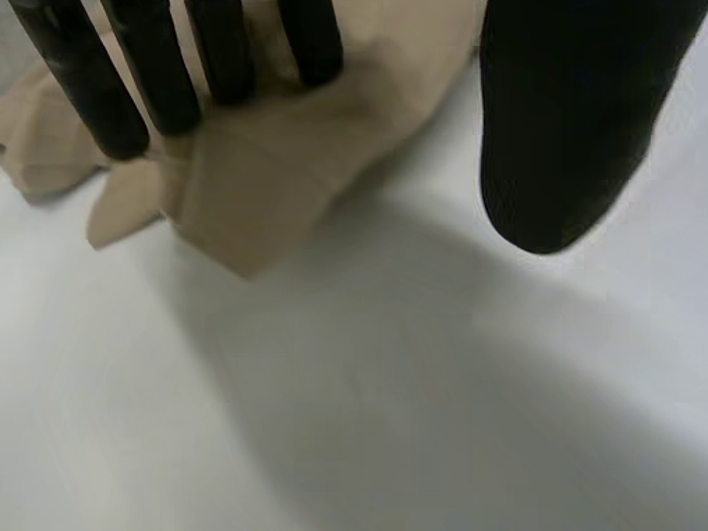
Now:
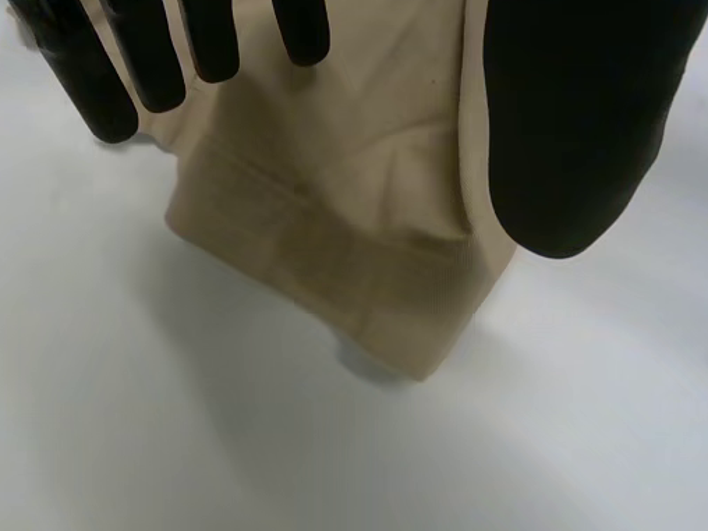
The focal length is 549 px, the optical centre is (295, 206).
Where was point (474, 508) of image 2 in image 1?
out of view
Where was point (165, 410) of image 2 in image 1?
out of view
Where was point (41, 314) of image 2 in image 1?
out of view
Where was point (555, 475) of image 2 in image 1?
out of view
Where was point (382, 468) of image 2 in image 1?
out of view
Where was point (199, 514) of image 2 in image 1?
out of view
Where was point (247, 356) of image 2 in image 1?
out of view
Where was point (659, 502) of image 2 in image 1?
out of view
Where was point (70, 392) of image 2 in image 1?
out of view
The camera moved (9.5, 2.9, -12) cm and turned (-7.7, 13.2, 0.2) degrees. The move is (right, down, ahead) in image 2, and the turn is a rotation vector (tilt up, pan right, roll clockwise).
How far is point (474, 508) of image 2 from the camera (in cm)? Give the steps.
Same point in image 1: out of view, so can't triangulate
Estimated depth ~ 22.4 cm
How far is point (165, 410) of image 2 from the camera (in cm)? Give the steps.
Same point in image 1: out of view, so can't triangulate
Estimated depth ~ 26.6 cm
